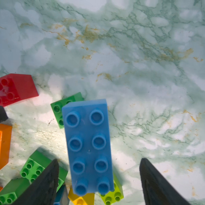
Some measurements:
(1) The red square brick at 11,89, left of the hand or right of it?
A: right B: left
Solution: B
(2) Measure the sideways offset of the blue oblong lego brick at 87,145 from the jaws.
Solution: 7 mm to the left.
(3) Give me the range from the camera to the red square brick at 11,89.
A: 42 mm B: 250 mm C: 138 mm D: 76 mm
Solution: C
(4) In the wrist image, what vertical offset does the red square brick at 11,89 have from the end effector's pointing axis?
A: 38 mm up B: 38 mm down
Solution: A
